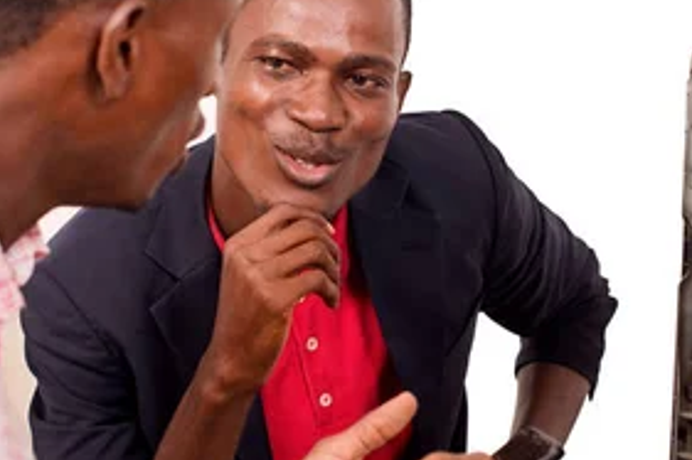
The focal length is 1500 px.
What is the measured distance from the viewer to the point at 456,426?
82.2 inches

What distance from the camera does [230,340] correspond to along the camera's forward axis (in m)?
1.62

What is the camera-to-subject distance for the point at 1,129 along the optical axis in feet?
3.63

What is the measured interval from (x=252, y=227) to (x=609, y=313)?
2.42 feet

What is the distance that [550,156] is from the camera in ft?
10.5

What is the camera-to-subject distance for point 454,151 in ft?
6.77

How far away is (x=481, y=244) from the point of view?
2.02 meters

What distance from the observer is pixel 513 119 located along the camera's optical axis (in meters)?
3.20

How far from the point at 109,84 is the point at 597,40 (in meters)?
2.21

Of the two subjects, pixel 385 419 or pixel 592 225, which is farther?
pixel 592 225

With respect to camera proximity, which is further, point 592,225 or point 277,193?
point 592,225

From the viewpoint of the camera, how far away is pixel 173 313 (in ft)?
5.80

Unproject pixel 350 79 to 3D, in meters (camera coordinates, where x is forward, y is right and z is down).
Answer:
(1.80, 0.01, -0.18)

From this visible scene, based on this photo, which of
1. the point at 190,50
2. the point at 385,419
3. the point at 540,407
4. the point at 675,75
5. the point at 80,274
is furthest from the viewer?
the point at 675,75

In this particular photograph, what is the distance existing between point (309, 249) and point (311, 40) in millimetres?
277

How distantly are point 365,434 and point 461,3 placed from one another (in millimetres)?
1976

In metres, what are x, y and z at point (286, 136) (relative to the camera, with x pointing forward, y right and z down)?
(1.79, -0.07, -0.11)

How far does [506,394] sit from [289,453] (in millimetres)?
1433

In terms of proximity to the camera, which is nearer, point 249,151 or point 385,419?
point 385,419

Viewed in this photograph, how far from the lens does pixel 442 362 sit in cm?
195

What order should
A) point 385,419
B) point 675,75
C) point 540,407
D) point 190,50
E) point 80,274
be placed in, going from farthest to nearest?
1. point 675,75
2. point 540,407
3. point 80,274
4. point 385,419
5. point 190,50

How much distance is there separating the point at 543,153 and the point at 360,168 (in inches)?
54.9

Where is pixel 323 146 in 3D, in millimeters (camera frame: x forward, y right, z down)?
(1793, -26, -100)
